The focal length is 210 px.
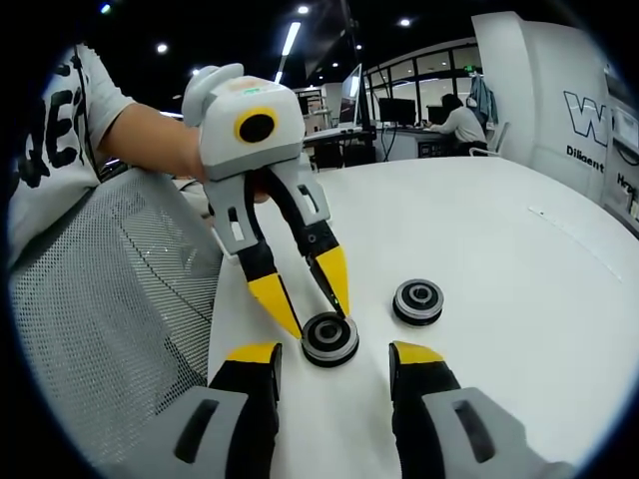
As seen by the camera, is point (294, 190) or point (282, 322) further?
point (294, 190)

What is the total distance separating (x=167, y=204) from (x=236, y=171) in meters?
0.18

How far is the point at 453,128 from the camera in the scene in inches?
57.72

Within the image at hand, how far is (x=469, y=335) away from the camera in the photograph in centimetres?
13.1

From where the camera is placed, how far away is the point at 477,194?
14.18 inches

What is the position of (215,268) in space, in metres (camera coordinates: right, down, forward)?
(-0.158, 0.033, 0.266)

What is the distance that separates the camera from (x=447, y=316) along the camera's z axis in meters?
0.15

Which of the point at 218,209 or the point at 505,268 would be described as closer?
the point at 218,209

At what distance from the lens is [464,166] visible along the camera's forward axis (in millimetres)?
555

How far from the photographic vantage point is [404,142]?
70.45 inches

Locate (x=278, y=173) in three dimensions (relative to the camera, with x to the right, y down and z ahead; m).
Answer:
(-0.038, -0.055, 0.150)

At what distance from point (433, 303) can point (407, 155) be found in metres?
2.06

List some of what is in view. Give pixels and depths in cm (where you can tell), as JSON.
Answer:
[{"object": "strip light", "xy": [292, 38]}, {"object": "wheel", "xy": [329, 338], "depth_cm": 13.7}]

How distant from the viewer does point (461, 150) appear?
152.7 cm

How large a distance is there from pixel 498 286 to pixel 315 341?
187 millimetres

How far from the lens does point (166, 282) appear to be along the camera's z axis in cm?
17.8

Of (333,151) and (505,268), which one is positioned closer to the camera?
(505,268)

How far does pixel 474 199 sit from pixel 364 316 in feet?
1.15
